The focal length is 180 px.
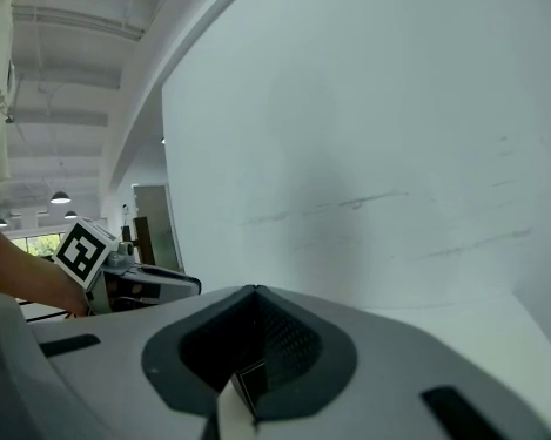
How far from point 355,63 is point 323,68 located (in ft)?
0.284

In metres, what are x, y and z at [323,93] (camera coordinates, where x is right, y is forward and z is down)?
(0.135, 0.400, -0.329)

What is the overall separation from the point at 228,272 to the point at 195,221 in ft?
1.001

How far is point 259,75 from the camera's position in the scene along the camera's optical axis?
49.2cm

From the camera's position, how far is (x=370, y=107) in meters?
0.348

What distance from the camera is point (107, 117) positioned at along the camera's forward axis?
95.02 inches

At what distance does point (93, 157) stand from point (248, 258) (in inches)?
221.02

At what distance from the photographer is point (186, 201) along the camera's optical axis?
845mm

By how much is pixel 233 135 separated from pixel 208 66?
1.427ft

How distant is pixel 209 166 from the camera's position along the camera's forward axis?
0.696m

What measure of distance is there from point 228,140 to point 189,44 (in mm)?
757

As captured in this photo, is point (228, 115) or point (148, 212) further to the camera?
point (148, 212)

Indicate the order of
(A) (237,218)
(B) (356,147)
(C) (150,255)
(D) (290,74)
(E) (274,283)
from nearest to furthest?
(B) (356,147) < (D) (290,74) < (E) (274,283) < (A) (237,218) < (C) (150,255)

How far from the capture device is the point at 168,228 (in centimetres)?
411.6

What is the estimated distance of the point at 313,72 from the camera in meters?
0.399

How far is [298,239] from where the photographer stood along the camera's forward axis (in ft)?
1.689

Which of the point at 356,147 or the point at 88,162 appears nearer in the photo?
the point at 356,147

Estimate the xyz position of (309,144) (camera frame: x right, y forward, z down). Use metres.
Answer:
(0.095, 0.451, -0.200)

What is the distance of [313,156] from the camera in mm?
452

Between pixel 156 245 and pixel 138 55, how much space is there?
401.6cm

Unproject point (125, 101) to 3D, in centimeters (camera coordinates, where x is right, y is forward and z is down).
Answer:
(-179.9, 142.2, -143.2)

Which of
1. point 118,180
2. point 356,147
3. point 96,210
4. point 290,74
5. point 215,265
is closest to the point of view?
point 356,147

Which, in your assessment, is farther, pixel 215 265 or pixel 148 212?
pixel 148 212
